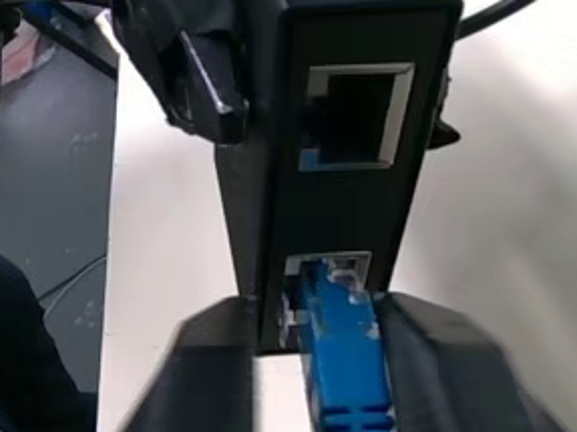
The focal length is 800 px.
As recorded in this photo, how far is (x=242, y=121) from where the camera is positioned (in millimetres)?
98

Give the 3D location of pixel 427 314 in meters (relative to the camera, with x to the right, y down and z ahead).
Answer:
(0.015, 0.011, 0.090)

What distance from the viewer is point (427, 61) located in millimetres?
92

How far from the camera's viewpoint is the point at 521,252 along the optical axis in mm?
249

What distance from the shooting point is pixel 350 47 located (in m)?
0.089

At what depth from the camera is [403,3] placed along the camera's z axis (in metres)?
0.088

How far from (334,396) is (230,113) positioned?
36 mm

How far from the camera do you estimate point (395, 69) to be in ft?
0.302

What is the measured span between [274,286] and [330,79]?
0.031 metres

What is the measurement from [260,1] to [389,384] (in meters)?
0.046

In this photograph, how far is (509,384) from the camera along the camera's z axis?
7.6cm

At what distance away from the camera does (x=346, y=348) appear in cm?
9.5

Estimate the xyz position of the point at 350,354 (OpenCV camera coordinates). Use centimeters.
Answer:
(0.7, 1.6, 9.4)

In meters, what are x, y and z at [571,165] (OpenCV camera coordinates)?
(0.091, -0.016, 0.264)

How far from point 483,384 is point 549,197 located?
197 mm

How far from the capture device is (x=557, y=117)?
28.1 cm

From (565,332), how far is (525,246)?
0.034 m

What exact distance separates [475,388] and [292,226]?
0.116ft
